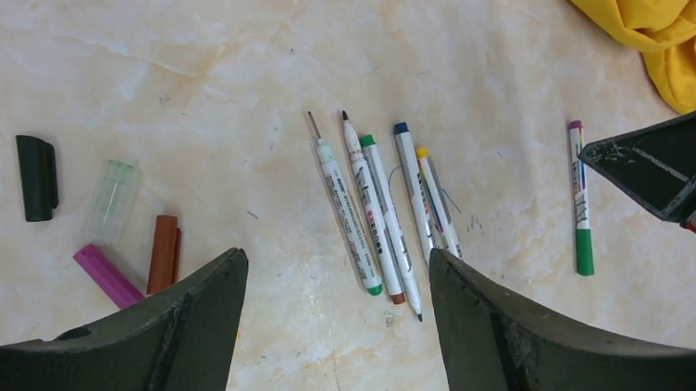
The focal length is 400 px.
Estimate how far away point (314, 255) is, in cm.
25.7
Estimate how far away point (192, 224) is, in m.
0.23
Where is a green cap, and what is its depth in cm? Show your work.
Location: (582, 252)
Opposite edges: (583, 230), (585, 276)
Apparent size = √((585 − 583)² + (276 − 230)²) = 46 px
Actual size ≈ 4.1 cm
Depth = focal length × actual size / apparent size = 400 × 4.1 / 46 = 35.7 cm
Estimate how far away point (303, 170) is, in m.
0.26
